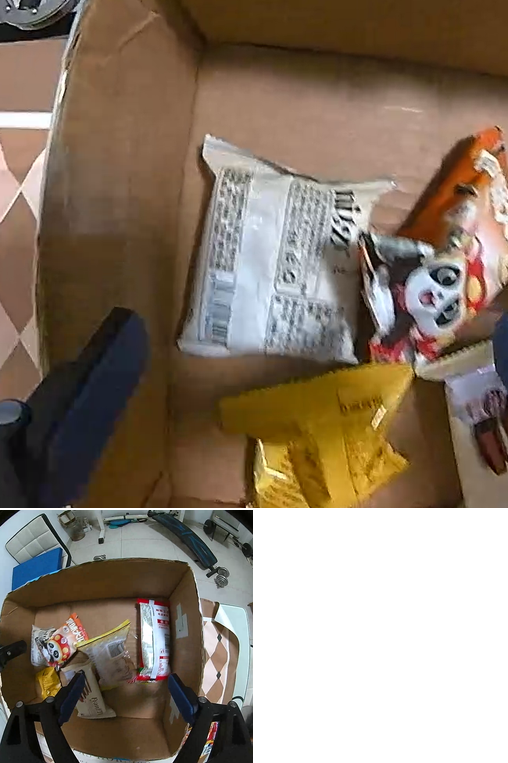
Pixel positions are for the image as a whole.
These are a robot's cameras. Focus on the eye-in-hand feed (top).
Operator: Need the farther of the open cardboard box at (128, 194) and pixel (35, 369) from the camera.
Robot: Pixel (35, 369).
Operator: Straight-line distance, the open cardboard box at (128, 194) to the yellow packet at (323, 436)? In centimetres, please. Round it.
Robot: 12cm.
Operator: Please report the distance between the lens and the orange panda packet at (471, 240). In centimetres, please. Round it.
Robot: 17cm.
